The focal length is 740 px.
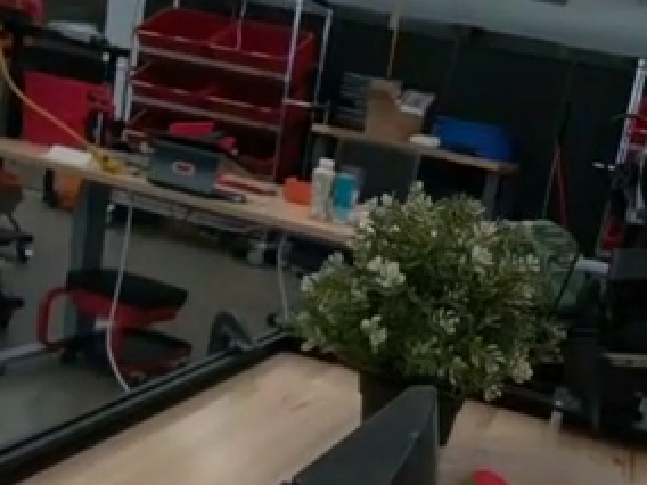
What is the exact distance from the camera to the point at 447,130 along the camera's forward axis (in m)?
4.57

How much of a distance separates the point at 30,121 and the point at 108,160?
0.47 meters

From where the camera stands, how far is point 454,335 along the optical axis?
504 millimetres

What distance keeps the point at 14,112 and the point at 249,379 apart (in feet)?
8.38

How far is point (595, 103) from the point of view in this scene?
442.6cm

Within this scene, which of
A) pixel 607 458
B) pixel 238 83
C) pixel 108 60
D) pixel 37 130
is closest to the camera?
pixel 607 458

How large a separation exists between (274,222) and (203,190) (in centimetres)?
25.8

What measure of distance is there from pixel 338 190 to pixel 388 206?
1.78 meters

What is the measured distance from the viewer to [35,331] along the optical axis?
3.28 meters

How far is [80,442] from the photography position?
0.56m

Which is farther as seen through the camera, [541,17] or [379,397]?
[541,17]

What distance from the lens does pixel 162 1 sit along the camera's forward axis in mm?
5476

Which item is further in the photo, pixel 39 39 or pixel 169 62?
pixel 169 62

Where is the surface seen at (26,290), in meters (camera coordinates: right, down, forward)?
(-1.241, 0.218, 3.505)

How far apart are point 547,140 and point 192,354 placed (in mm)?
2674

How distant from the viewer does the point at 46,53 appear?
10.114 feet

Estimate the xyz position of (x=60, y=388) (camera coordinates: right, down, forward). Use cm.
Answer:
(-89.1, 51.6, 278.6)

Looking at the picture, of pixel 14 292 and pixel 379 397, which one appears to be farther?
pixel 14 292

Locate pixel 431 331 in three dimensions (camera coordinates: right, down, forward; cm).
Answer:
(7.5, 6.1, 50.5)

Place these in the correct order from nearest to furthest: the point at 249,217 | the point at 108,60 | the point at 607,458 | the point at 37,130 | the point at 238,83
the point at 607,458 → the point at 249,217 → the point at 37,130 → the point at 108,60 → the point at 238,83

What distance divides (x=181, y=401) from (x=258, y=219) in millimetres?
1605

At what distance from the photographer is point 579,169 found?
14.455ft

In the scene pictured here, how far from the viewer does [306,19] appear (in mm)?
5091
